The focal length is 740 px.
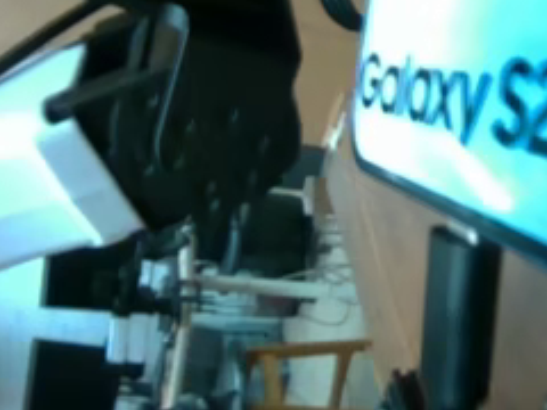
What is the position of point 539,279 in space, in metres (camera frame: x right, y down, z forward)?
(0.155, 0.044, 0.417)

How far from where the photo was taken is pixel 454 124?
0.268 ft

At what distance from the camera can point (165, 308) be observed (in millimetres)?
2514

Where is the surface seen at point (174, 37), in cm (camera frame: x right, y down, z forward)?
(-2.9, -5.1, 22.9)

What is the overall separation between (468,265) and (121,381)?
108.56 inches

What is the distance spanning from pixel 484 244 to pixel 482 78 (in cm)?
1.8

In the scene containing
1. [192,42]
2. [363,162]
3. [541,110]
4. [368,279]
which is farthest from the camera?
[368,279]

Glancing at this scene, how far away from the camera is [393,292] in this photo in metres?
0.651

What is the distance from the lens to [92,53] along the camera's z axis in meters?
0.256

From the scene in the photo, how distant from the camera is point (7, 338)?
10.685ft

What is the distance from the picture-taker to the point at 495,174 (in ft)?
0.237

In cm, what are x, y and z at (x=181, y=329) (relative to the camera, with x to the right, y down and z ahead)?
(-28.6, 40.0, 251.5)

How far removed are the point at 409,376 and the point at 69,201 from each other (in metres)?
0.389

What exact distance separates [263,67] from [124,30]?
4.8cm

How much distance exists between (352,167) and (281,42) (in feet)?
1.985

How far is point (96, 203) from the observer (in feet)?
0.852

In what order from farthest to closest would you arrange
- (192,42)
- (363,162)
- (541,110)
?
(192,42) → (363,162) → (541,110)

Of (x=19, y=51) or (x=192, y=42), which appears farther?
(x=19, y=51)

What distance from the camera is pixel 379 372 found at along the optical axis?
0.668 meters

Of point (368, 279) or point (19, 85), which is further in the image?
point (368, 279)

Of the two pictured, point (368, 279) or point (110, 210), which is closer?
point (110, 210)

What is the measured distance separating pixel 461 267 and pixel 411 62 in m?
0.030

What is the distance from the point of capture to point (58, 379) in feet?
9.064
